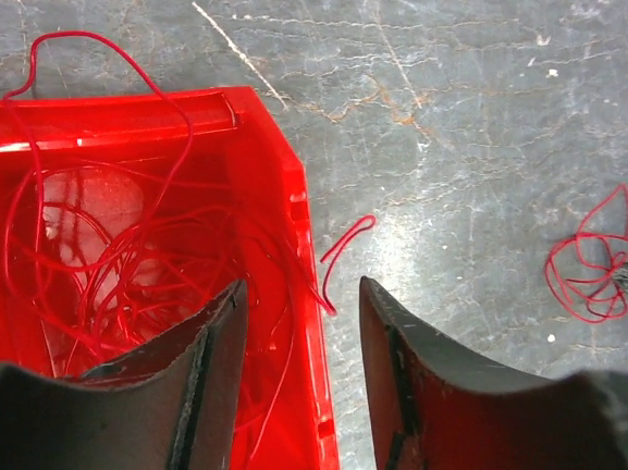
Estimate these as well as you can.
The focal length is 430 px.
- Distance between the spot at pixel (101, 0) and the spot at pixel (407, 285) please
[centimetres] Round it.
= 23
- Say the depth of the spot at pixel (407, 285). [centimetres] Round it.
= 28
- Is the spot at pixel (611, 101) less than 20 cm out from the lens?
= nope
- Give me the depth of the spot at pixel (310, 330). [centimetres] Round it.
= 16
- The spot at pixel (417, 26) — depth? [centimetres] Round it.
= 26
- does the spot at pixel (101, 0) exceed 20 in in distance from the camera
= nope
